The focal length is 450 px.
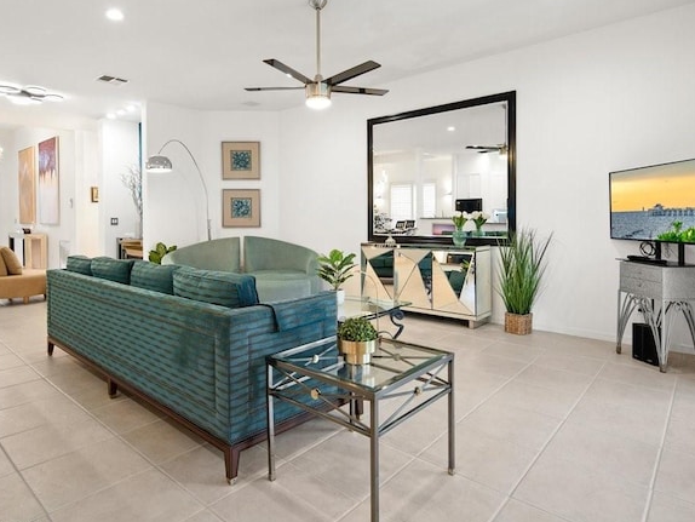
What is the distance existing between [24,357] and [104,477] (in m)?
2.39

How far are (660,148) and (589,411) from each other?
8.15 feet

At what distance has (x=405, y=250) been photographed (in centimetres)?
517

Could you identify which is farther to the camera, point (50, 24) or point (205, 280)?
point (50, 24)

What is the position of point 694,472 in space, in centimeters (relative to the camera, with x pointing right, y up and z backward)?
(155, -95, -206)

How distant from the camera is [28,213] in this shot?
996 centimetres

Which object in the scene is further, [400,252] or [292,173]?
[292,173]

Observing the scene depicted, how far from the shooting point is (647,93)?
391 cm

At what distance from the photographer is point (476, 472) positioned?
204cm

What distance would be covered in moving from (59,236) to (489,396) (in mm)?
9107

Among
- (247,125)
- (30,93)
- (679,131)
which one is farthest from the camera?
(247,125)

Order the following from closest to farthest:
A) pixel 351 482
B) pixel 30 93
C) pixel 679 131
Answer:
pixel 351 482 < pixel 679 131 < pixel 30 93

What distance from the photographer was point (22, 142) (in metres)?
10.3

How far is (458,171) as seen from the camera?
16.9 feet

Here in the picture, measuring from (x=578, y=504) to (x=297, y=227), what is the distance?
5.64 metres

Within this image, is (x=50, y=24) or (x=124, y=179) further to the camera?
(x=124, y=179)

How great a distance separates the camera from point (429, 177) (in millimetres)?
5444

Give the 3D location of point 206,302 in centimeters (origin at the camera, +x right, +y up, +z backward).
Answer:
(-70, -20, -221)

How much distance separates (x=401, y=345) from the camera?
7.23 ft

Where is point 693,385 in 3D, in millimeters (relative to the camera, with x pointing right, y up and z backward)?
(2342, -846, -3129)

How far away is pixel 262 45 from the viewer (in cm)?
441

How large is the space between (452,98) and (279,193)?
3.20m

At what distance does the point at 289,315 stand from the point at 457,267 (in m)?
2.97
